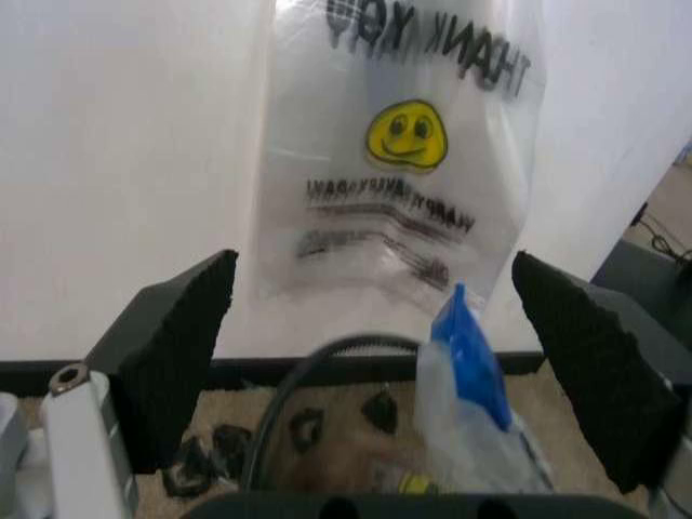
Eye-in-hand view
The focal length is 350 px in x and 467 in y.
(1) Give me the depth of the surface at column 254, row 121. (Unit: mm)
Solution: About 360mm.
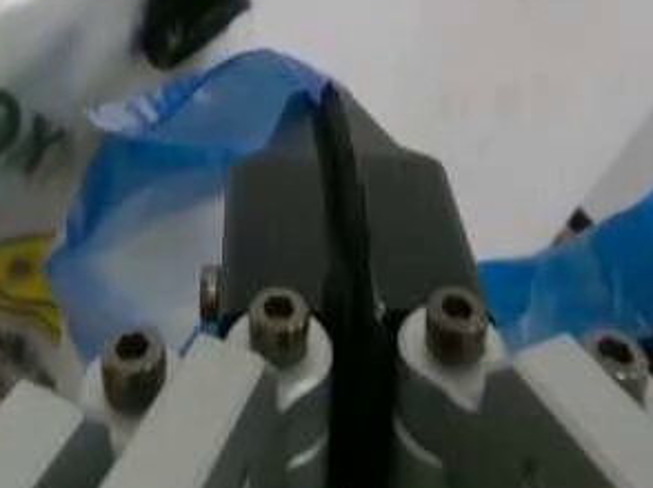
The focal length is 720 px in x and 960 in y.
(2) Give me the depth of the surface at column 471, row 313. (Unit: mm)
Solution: About 93mm.
